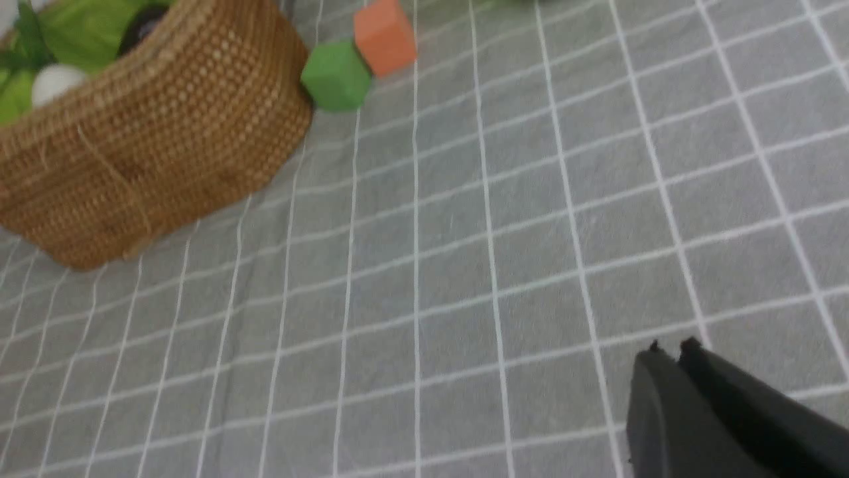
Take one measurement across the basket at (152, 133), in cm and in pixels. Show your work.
Physical span: about 27.2 cm
Opposite edges: (21, 235), (299, 37)
Apparent span = sqrt((299 - 21)^2 + (235 - 37)^2) = 341 px
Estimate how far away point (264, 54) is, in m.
0.449
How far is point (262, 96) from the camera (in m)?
0.444
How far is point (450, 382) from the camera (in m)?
0.319
